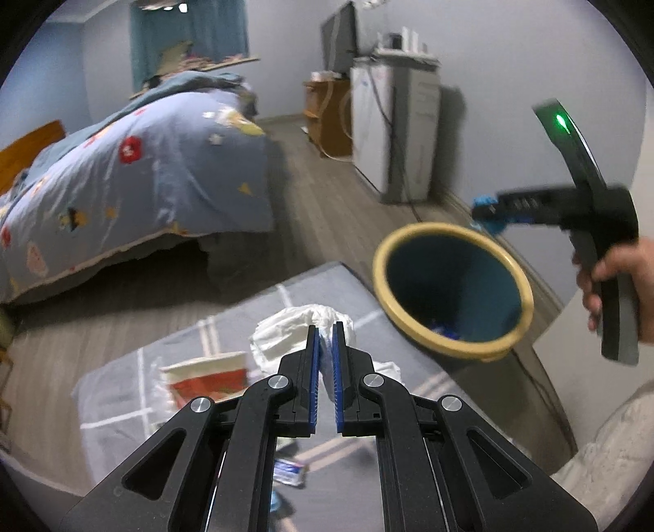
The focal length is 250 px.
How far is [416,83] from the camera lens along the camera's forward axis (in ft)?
2.201

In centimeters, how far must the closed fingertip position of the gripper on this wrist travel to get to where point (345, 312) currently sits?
21.1

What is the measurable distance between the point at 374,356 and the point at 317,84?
144.2 centimetres

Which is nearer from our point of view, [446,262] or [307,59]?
[446,262]

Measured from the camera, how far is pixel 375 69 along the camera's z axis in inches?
27.38

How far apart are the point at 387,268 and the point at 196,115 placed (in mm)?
553

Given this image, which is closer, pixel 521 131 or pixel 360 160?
pixel 521 131

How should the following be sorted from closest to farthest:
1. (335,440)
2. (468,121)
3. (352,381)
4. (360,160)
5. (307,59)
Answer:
(352,381)
(335,440)
(468,121)
(360,160)
(307,59)

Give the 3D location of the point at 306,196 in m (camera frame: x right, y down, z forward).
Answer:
(-0.091, -0.326, 1.082)

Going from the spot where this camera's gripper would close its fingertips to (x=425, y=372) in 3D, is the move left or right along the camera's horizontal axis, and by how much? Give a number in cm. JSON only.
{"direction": "right", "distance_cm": 11.6}

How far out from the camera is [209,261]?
2.241ft

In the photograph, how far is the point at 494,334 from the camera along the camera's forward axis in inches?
14.51

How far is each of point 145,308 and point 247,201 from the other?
19.33 inches

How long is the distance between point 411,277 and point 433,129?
0.704m

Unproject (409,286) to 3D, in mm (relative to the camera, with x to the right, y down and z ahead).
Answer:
(164, 32, 486)

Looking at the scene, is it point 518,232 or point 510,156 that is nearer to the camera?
point 510,156

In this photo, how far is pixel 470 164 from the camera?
77.1cm

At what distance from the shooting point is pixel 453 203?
91.8 cm

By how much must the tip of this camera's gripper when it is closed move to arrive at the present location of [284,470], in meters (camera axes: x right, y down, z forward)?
(-0.043, 0.163, 0.059)

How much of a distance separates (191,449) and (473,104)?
1019 millimetres

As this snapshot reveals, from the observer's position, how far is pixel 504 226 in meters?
0.199

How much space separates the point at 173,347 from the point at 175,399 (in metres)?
0.117

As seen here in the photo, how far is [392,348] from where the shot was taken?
29.4 centimetres

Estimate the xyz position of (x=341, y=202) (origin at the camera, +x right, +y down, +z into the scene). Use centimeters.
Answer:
(5.8, -28.4, 103.1)

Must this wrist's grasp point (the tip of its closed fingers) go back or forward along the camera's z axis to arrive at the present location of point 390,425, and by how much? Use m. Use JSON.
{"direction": "back", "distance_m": 0.073}

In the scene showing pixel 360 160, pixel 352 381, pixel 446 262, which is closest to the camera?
pixel 352 381

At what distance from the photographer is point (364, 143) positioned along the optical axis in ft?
3.339
